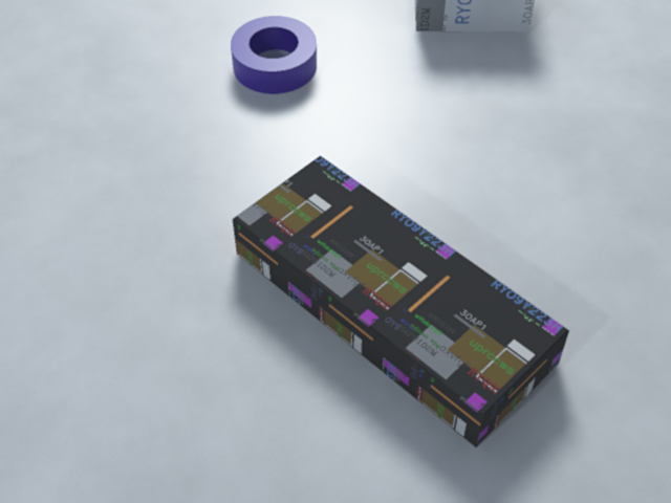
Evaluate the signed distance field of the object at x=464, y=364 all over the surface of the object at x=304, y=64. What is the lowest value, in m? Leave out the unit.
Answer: 0.088
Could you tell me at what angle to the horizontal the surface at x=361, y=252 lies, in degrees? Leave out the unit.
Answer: 0
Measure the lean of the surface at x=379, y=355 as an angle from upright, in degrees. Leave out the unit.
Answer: 0
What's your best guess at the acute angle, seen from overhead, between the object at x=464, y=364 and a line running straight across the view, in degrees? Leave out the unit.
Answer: 44
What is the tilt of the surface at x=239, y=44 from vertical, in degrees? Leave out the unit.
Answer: 90
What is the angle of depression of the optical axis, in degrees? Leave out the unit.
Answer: 51
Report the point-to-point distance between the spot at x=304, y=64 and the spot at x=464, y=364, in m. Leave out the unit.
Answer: 0.245
